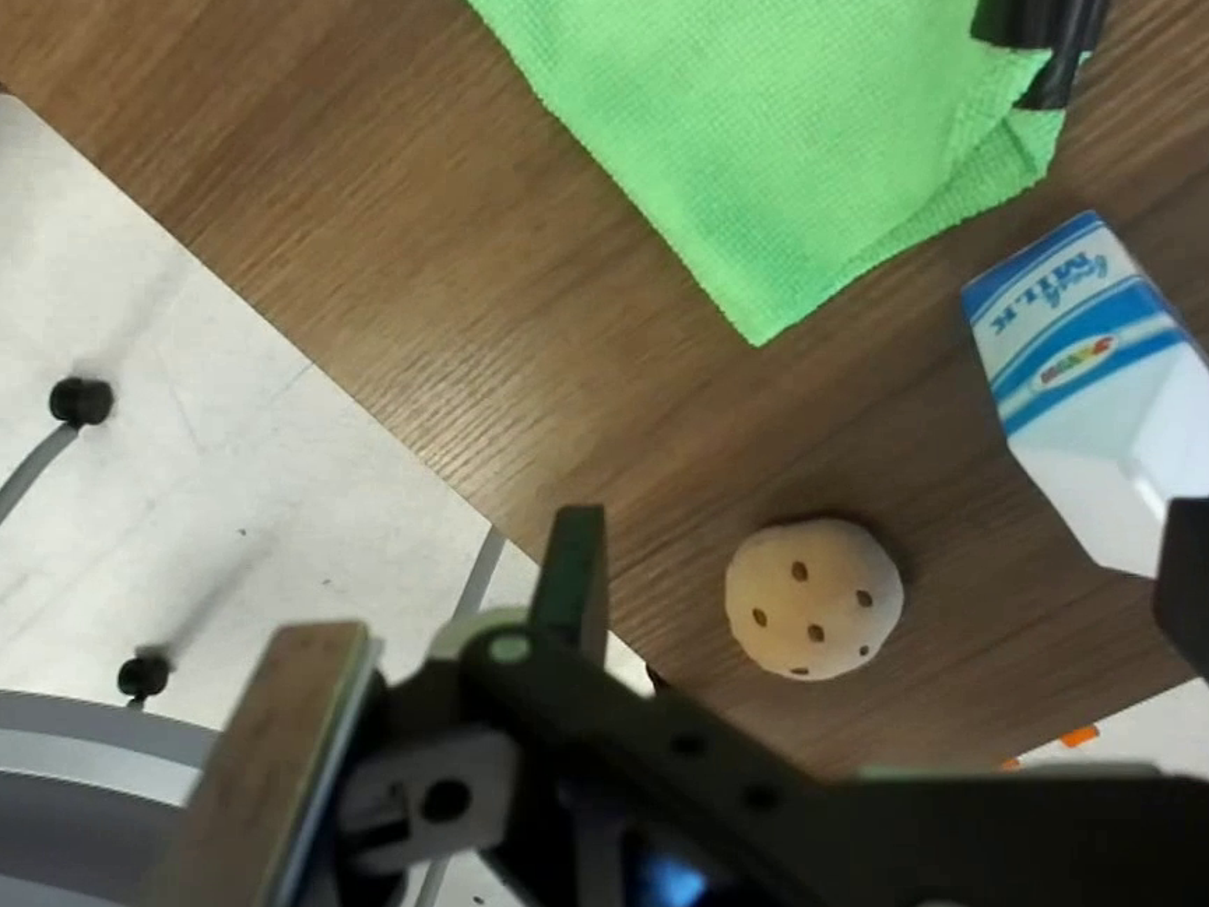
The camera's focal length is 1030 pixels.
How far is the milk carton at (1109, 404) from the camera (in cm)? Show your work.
Actual size ≈ 3.9 cm
Endpoints: (1018, 462), (1199, 348)
Size in pixels = √((1199 − 1018)² + (462 − 348)²) = 214 px
Depth = focal length × actual size / size in pixels = 1030 × 3.9 / 214 = 18.8 cm
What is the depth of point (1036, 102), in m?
0.22
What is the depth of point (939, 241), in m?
0.27
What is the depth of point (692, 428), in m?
0.30
